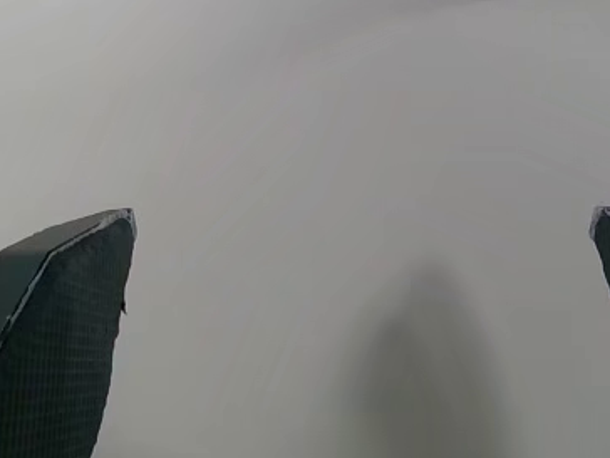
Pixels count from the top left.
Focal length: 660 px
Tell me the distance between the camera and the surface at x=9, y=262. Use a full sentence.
Along the camera's viewing axis, the surface at x=9, y=262 is 0.074 m out.
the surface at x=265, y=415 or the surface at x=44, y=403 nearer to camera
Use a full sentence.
Measured from the camera, the closer of the surface at x=265, y=415 and the surface at x=44, y=403 is the surface at x=44, y=403.
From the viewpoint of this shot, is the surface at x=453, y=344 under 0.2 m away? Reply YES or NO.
YES
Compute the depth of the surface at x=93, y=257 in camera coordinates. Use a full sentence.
From the lens, the surface at x=93, y=257 is about 0.086 m away.
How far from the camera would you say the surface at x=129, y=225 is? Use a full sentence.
From where the picture was taken, the surface at x=129, y=225 is about 0.100 m away.
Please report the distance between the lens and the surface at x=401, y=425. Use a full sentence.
The camera depth at the surface at x=401, y=425 is 0.116 m.
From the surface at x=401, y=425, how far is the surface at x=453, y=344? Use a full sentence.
The direct distance between the surface at x=401, y=425 and the surface at x=453, y=344 works out to 0.019 m.
